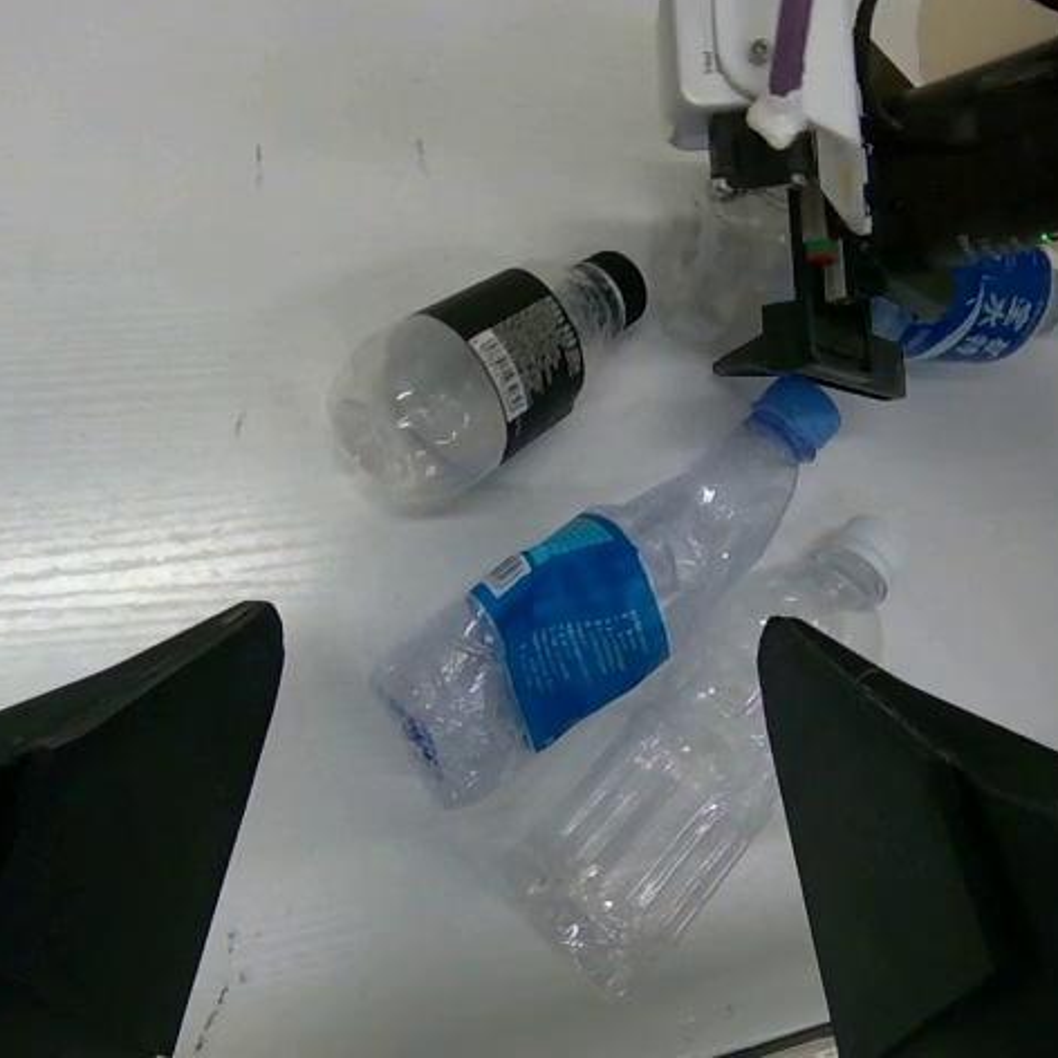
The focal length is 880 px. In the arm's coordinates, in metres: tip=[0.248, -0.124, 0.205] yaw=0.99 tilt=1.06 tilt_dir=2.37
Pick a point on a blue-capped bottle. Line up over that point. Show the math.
Blue-capped bottle: at (1012, 297)
Going straight down, the gripper lands at: (372, 644)
Offset right in the picture ≈ 0.247 m
Offset up in the picture ≈ 0.144 m
Picture right, in the arm's axes = (cos(yaw), sin(yaw)) = (cos(0.99), sin(0.99)) = (0.549, 0.836)
Picture up, in the arm's axes = (-sin(yaw), cos(yaw)) = (-0.836, 0.549)
Move = offset right × picture right + offset up × picture up = 0.247 × (0.549, 0.836) + 0.144 × (-0.836, 0.549) = (0.015, 0.286) m
New position = tip + move = (0.248, -0.124) + (0.015, 0.286) = (0.263, 0.162) m
Length of the move = √(0.015² + 0.286²) = 0.286 m
Lined up before the move (within 0.02 m)? 0.286 ≥ 0.02, so no
